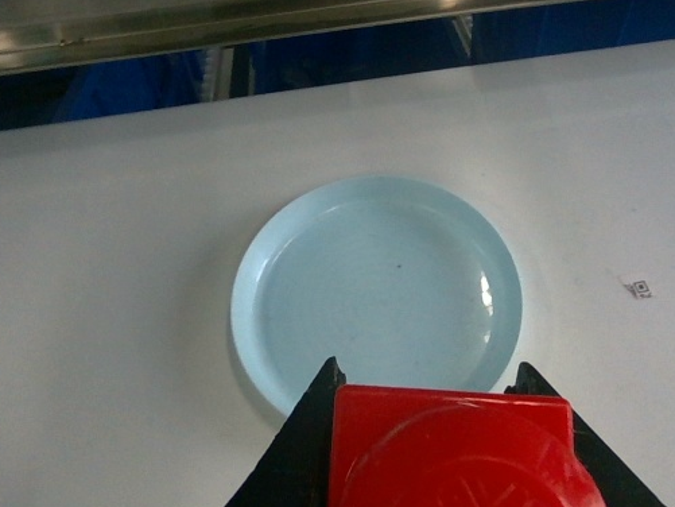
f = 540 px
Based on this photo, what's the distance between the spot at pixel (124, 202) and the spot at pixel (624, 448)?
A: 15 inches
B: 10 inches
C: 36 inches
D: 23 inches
A
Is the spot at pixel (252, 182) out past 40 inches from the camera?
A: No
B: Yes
A
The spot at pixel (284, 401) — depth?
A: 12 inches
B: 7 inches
A
